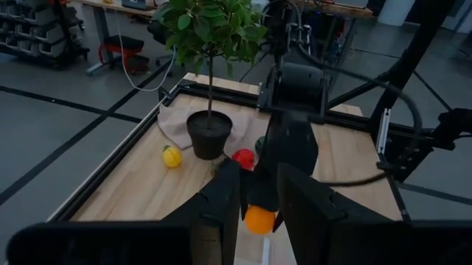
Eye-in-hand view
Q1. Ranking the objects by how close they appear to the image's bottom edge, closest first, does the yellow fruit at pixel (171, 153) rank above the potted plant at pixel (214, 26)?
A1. Yes.

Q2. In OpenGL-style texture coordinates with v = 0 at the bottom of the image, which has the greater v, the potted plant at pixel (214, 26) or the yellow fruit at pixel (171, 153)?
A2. The potted plant.

